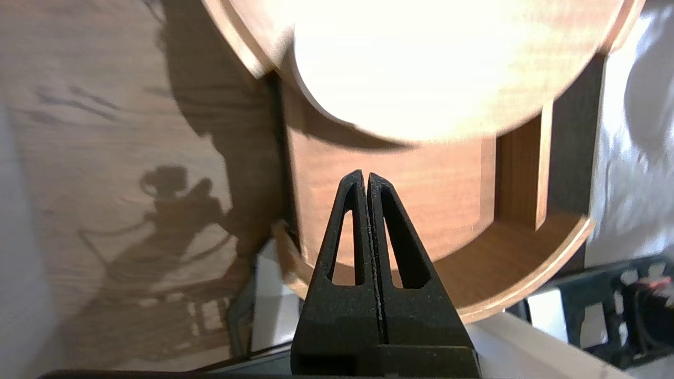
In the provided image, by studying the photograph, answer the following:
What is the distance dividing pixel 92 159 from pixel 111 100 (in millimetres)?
150

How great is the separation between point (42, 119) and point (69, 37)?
19.8 cm

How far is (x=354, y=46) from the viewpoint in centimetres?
25.8

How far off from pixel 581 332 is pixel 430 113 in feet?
1.42

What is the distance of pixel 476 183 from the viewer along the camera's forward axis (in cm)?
42.1

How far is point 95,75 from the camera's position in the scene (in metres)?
0.80

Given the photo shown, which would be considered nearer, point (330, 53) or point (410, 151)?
point (330, 53)

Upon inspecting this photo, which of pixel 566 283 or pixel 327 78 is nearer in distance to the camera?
pixel 327 78

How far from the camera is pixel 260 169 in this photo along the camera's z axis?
909mm

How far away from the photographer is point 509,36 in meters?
0.28

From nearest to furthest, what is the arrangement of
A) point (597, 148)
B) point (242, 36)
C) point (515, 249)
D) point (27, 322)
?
1. point (242, 36)
2. point (515, 249)
3. point (597, 148)
4. point (27, 322)

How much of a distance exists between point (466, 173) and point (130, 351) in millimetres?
973

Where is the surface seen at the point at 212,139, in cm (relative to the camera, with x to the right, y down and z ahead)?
(-31.5, -13.6, 87.4)

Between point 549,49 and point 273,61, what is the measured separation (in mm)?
236

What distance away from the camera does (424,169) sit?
397 millimetres

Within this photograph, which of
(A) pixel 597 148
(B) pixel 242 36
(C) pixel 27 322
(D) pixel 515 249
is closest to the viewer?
(B) pixel 242 36

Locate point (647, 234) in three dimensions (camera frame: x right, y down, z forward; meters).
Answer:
(0.555, 0.075, 0.599)

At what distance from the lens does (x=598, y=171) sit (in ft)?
1.88

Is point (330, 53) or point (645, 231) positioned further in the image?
point (645, 231)

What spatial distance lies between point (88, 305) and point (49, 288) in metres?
0.10

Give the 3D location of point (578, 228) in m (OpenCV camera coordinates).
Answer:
(0.253, 0.037, 0.350)

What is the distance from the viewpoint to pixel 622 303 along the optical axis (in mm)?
491

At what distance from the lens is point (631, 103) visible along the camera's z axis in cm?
55.9
